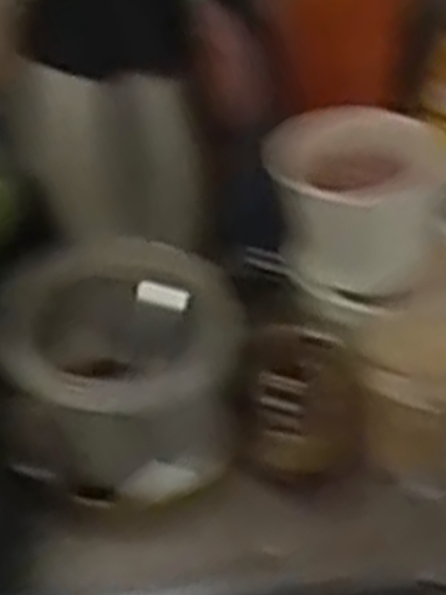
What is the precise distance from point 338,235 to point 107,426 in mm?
190

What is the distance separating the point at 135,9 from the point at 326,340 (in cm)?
22.1

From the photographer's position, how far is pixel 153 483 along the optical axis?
0.66 m

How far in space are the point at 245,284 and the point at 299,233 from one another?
0.05 meters

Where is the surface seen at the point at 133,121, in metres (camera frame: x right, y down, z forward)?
(-0.053, -0.105, 0.698)

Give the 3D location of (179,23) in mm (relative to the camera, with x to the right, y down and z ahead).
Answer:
(-25, -158, 676)

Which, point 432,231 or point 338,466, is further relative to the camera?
point 432,231

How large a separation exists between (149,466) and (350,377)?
12.7cm

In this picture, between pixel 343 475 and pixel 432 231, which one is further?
pixel 432 231

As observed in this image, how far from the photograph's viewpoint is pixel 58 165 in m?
0.72

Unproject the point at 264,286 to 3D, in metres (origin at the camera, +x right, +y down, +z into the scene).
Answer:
(0.026, -0.007, 0.725)

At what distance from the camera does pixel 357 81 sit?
0.75 m

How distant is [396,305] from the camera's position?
0.69 m

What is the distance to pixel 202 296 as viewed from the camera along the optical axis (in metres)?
0.68

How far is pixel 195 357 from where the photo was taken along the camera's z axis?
27.23 inches

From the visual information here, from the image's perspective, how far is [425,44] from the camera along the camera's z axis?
76.3 centimetres

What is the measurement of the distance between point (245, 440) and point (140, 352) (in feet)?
0.28

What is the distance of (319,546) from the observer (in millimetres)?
714

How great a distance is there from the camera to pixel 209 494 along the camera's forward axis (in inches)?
27.77

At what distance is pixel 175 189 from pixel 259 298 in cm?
8.5
